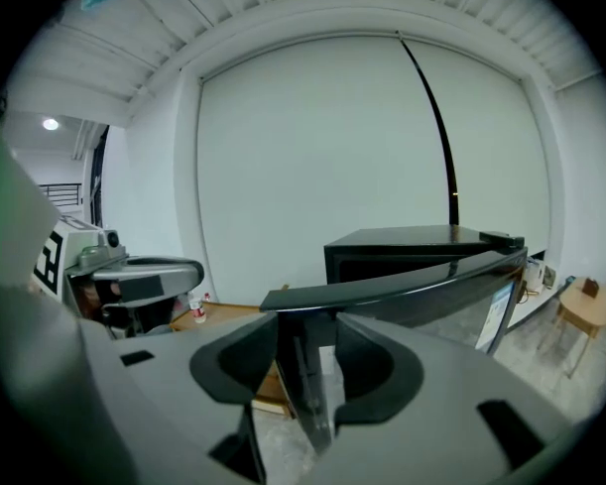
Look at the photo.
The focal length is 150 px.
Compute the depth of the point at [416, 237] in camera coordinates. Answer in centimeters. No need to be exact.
It's about 29 centimeters away.

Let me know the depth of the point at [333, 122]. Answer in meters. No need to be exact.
Somewhere near 0.75 meters.

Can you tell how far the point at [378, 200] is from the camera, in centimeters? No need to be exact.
Estimated at 79 centimeters.

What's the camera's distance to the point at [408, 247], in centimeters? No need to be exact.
It's 24 centimeters away.

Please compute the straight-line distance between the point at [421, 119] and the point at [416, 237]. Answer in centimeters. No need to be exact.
I'd say 98 centimeters.

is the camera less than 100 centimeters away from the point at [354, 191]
Yes

